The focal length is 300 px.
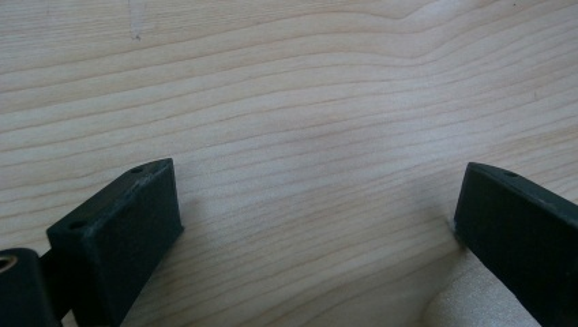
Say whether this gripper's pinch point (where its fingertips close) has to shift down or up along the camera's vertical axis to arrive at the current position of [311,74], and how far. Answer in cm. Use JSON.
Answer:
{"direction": "up", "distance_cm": 4.6}

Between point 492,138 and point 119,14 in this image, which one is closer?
point 492,138

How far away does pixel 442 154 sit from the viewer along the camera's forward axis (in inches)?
4.32

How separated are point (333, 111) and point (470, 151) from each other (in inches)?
2.12

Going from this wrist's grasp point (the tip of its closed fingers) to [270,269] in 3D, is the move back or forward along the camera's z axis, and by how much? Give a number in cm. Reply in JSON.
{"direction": "back", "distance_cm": 2.1}

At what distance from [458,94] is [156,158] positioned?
4.84 inches

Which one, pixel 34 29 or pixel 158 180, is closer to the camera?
pixel 158 180

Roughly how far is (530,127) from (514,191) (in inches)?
2.64

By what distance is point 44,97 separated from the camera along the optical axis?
0.119 metres

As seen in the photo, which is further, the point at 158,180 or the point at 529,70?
the point at 529,70

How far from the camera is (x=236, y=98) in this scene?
120mm

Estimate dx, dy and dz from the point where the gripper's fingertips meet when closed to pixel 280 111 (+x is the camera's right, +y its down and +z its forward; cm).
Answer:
(-1.3, -2.8, 0.4)

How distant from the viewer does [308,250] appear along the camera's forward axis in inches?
3.75

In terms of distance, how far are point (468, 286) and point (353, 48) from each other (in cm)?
10.2

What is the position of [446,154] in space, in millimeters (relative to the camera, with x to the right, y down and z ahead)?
(59, -3, 110)

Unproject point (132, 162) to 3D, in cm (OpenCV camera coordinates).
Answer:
(-5.7, 0.0, 10.8)

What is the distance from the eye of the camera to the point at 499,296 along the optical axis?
89mm

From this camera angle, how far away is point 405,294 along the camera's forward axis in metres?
0.090

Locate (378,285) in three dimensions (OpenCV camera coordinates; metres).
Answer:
(0.027, 0.038, 0.091)

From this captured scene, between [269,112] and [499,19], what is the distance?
0.398 ft

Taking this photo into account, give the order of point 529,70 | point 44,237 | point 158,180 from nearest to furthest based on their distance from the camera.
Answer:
point 158,180
point 44,237
point 529,70

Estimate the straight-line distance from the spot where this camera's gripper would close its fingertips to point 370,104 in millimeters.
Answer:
39

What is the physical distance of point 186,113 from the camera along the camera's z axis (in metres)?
0.117

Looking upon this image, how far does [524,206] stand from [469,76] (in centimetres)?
8.0

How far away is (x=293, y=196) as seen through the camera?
0.337ft

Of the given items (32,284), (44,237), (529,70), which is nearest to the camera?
(32,284)

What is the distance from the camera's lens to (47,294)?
0.049 meters
